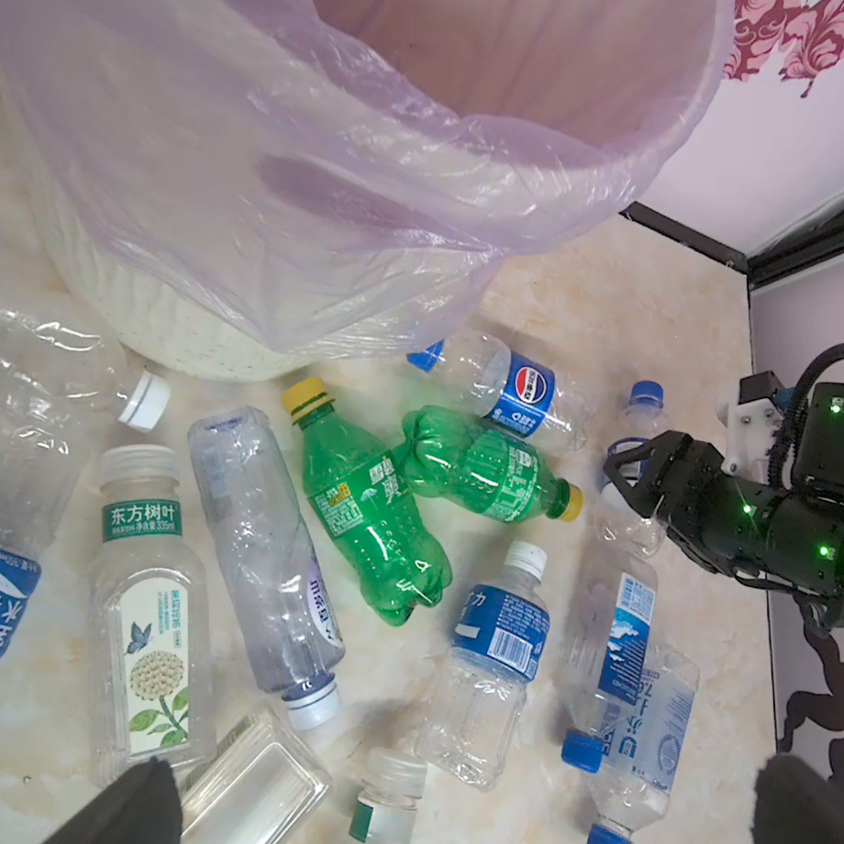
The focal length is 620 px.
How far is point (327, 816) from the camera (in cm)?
40.4
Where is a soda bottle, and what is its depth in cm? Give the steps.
Position in the image: (355, 491)
Edges: (297, 385), (421, 603)
Apparent size = sqrt((421 - 297)^2 + (603 - 385)^2) = 251 px
True size: about 15.5 cm
Depth = focal length * true size / apparent size = 620 * 15.5 / 251 = 38.3 cm
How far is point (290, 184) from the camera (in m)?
0.157
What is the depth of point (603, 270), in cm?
62.7
